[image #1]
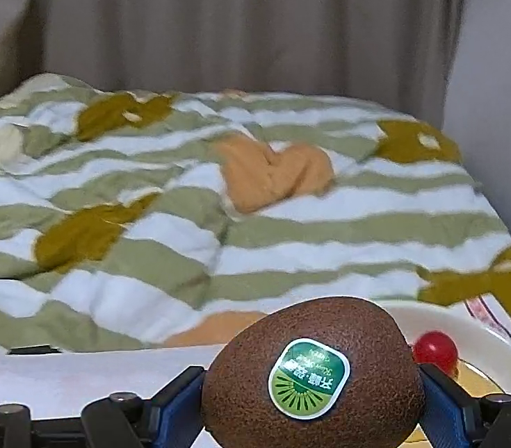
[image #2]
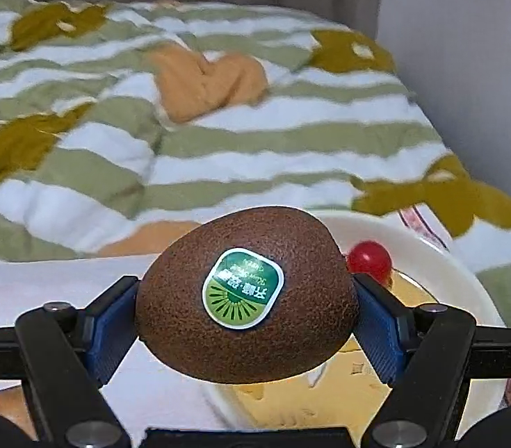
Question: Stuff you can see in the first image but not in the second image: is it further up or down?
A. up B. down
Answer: A.

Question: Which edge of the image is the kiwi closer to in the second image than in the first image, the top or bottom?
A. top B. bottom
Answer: A.

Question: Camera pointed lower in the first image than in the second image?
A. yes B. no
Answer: B.

